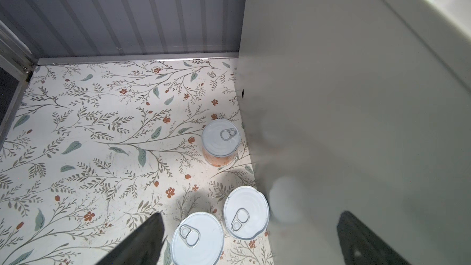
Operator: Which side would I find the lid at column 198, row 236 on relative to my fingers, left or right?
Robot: Left
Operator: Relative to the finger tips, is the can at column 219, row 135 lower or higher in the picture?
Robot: Higher
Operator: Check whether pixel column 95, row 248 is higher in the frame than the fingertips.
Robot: No
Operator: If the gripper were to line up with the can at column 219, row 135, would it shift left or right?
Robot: Left
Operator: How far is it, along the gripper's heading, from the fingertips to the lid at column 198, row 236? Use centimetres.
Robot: Approximately 10.3 centimetres
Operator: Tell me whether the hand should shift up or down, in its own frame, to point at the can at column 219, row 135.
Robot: Down
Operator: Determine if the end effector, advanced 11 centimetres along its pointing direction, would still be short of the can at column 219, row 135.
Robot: Yes
